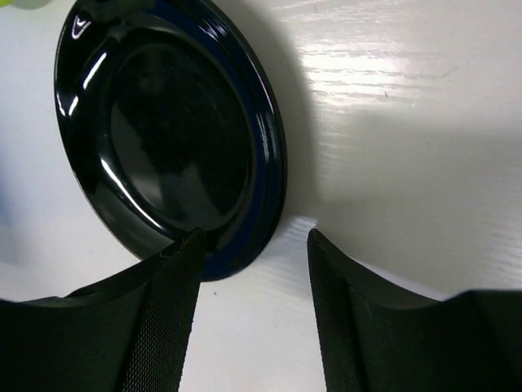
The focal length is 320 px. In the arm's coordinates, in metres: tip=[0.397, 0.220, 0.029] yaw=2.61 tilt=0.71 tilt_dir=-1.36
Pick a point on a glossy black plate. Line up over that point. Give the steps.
Glossy black plate: at (169, 120)
Spot straight below the gripper: (255, 234)
Gap right in the image ≈ -0.056 m
Gap up in the image ≈ 0.047 m
Image right, in the arm's axes = (cos(yaw), sin(yaw)) = (cos(2.61), sin(2.61)) = (-0.862, 0.507)
Image up, in the arm's axes = (-sin(yaw), cos(yaw)) = (-0.507, -0.862)
Move = gap right × image right + gap up × image up = -0.056 × (-0.862, 0.507) + 0.047 × (-0.507, -0.862) = (0.024, -0.069) m
Target = tip + move = (0.397, 0.220) + (0.024, -0.069) = (0.421, 0.151) m
Length of the move = √(0.024² + (-0.069)²) = 0.073 m
Lined up before the move (within 0.02 m)? 0.073 ≥ 0.02, so no
